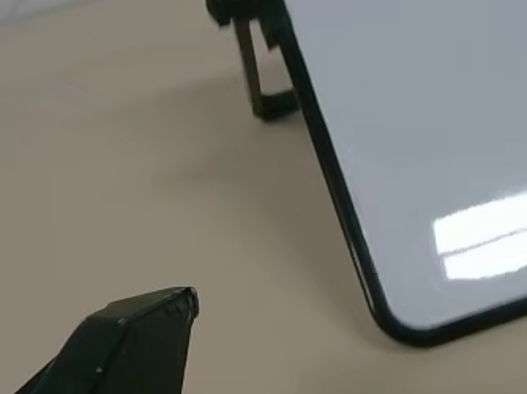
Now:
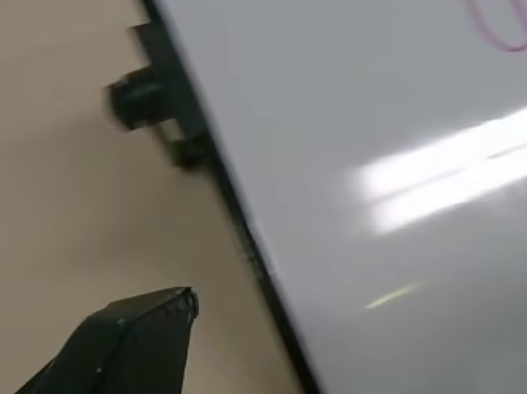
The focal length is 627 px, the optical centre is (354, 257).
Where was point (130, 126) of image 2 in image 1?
[220, 23]
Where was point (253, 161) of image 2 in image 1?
[321, 54]
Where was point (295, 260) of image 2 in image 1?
[352, 139]
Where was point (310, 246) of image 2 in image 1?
[366, 128]
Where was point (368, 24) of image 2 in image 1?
out of view
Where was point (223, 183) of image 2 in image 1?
[294, 71]
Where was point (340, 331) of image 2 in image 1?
[387, 202]
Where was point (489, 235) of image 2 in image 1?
out of view
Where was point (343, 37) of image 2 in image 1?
out of view
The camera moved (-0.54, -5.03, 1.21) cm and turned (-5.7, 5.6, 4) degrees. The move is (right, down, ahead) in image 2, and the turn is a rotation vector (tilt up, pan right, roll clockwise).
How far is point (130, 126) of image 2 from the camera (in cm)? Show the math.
Match in image 1: (220, 23)
Lens distortion: small
With the camera's turn undone = (220, 23) rotated by (5.7, -5.6, -4) degrees = (127, -46)
Parallax in y = -46 - 126 = -172 px
Pixels from centre = -46 - 257 = -303 px
Depth = (focal length * move down - pixels from centre * move ahead) / parallax = (627 * (-5.03) - (-303) * 1.21) / (-172) = (-3153.81 - (-366.63)) / (-172) = -2787.18 / (-172) = 16.2 cm
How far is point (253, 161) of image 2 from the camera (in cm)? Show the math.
Match in image 1: (321, 54)
Lens distortion: small
With the camera's turn undone = (321, 54) rotated by (5.7, -5.6, -4) degrees = (239, -15)
Parallax in y = -15 - 161 = -176 px
Pixels from centre = -15 - 257 = -272 px
Depth = (focal length * move down - pixels from centre * move ahead) / parallax = (627 * (-5.03) - (-272) * 1.21) / (-176) = (-3153.81 - (-329.12)) / (-176) = -2824.69 / (-176) = 16.0 cm
